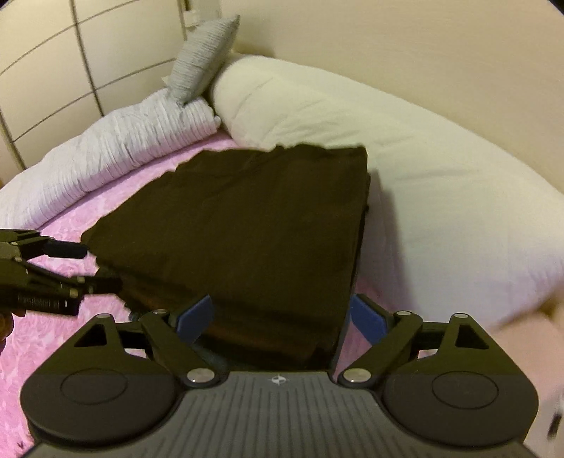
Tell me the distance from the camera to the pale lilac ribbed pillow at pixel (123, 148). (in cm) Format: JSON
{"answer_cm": 77}
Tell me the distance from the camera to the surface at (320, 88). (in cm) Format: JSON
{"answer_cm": 49}
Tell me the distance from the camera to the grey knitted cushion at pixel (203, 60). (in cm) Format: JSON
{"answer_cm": 75}
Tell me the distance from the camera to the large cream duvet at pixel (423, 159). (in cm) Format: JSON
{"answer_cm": 31}
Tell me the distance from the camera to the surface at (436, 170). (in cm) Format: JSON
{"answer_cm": 30}
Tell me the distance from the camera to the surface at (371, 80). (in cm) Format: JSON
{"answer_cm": 51}
